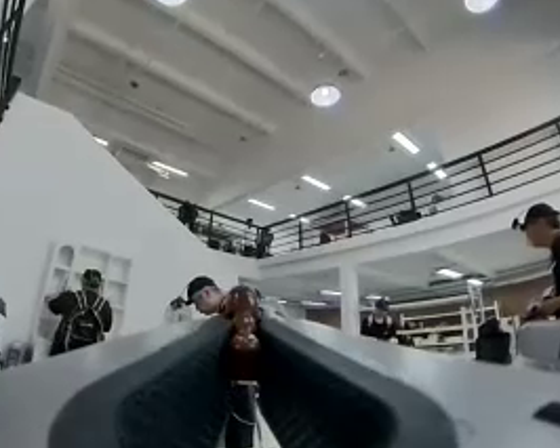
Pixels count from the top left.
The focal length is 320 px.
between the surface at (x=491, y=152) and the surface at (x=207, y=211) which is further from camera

surface at (x=207, y=211)

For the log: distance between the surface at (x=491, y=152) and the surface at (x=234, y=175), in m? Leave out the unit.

7.12

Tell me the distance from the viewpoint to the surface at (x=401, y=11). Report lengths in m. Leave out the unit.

4.93

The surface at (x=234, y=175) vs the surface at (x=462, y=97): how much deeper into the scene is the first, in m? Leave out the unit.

4.35

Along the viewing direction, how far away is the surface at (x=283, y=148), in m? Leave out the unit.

8.58

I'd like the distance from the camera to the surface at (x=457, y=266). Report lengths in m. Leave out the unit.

7.42

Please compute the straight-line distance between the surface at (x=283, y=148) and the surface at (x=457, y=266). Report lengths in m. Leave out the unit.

5.38

